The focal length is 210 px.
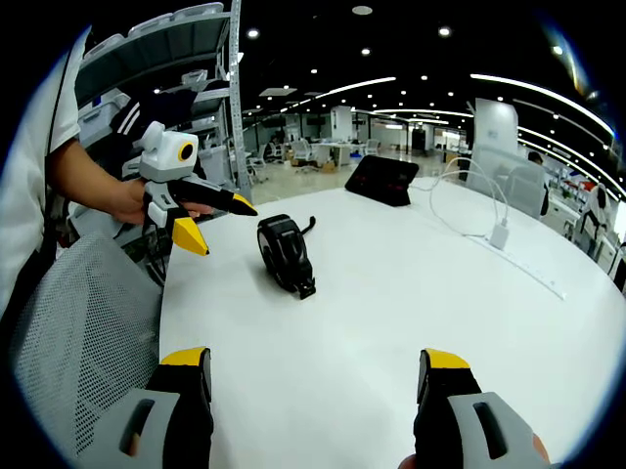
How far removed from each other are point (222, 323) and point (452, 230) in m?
0.47

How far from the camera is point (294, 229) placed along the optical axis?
256 millimetres

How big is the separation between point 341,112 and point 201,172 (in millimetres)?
5291

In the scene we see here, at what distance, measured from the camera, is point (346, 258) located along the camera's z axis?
322 mm

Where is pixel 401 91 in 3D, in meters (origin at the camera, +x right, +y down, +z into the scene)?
(2.230, -4.112, 3.924)

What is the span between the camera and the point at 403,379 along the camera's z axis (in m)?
0.15

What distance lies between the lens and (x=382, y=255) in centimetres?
32.2

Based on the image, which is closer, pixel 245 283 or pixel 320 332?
pixel 320 332

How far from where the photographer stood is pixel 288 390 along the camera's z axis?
14.9 cm

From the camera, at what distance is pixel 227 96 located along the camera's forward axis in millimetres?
701

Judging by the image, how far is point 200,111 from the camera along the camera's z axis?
3.040ft

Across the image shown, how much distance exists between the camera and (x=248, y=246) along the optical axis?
0.37m

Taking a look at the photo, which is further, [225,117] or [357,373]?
[225,117]

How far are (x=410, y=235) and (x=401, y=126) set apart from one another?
581.9 cm

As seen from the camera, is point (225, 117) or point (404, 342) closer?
point (404, 342)

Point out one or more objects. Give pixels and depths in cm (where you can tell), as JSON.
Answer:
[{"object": "tape measure", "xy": [285, 250], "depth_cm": 24.6}, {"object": "mesh chair", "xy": [79, 323]}]

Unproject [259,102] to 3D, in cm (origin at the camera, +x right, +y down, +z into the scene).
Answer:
(-161.1, -416.1, 466.2)

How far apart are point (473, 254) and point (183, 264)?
54.6cm
